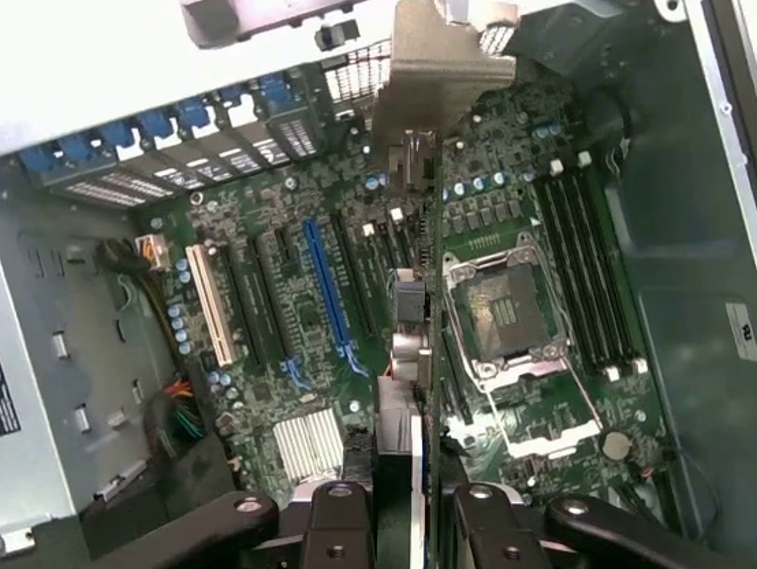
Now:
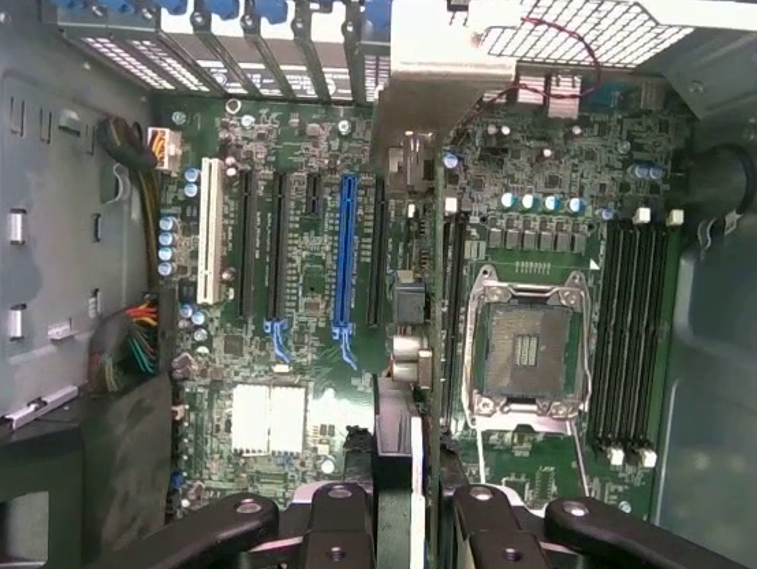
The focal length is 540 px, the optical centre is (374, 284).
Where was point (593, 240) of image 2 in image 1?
[526, 201]
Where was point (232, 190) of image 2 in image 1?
[218, 265]
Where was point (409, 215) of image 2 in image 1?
[366, 234]
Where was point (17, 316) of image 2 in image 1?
[81, 414]
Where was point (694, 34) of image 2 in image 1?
[524, 20]
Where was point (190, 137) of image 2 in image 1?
[171, 235]
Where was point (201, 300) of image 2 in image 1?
[222, 363]
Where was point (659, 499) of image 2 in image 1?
[666, 399]
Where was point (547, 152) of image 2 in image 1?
[460, 144]
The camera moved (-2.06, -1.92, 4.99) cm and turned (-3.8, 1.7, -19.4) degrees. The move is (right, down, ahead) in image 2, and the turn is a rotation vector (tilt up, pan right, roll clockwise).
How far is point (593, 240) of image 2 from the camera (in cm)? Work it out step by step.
Match in image 1: (526, 201)
Lens distortion: small
Corrected for the turn = (526, 201) rotated by (3.8, -1.7, 19.4) degrees = (535, 218)
Parallax in x = 535 - 593 = -58 px
Pixels from centre = 535 - 374 = 161 px
Depth = (focal length × move right - pixels from centre × move ahead) / parallax = (540 × (-2.06) - 161 × 4.99) / (-58) = (-1112.4 - 803.39) / (-58) = -1915.79 / (-58) = 33.0 cm
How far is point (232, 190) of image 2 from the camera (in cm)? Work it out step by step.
Match in image 1: (218, 265)
Lens distortion: small
Corrected for the turn = (218, 265) rotated by (3.8, -1.7, 19.4) degrees = (221, 175)
Parallax in y = 175 - 190 = -15 px
Pixels from centre = 175 - 284 = -109 px
Depth = (focal length × move down - pixels from centre × move ahead) / parallax = (540 × (-1.92) - (-109) × 4.99) / (-15) = (-1036.8 - (-543.91)) / (-15) = -492.89 / (-15) = 32.9 cm
